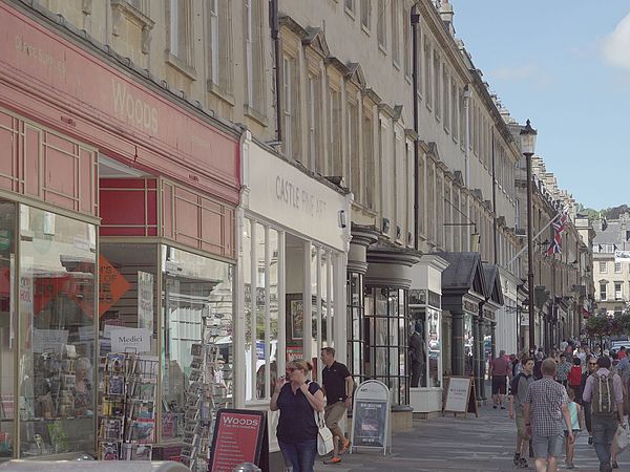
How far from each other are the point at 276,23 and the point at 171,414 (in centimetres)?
838

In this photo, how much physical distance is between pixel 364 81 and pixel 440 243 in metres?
13.8

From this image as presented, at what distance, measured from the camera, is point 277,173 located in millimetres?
21505

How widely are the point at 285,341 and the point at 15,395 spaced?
34.9 ft

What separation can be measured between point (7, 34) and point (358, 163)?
66.4 feet

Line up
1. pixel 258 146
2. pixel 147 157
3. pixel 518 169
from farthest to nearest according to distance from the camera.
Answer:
1. pixel 518 169
2. pixel 258 146
3. pixel 147 157

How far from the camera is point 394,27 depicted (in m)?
36.5

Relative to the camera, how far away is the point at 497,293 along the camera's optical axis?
1985 inches

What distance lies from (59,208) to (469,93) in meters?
39.9

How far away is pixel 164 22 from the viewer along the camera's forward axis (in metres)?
17.2

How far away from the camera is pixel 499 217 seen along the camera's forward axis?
62.0 metres

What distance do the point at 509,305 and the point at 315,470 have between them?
42427 mm

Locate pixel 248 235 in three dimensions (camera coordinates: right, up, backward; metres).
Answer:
(-0.88, 0.01, -19.96)

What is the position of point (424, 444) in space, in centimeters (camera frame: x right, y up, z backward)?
(206, -391, -2836)

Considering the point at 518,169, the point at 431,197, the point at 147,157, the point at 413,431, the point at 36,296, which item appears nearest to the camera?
the point at 36,296

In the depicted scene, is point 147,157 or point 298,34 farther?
point 298,34

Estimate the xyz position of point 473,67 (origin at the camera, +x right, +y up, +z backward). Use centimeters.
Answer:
(563, 601, -5389)

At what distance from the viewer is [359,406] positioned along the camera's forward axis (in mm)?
24885

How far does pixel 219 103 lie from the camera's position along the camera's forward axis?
19824 millimetres

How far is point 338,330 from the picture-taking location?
2634cm

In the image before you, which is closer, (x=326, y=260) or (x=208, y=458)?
(x=208, y=458)

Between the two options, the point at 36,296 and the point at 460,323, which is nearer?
the point at 36,296

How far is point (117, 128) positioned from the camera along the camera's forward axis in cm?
1426
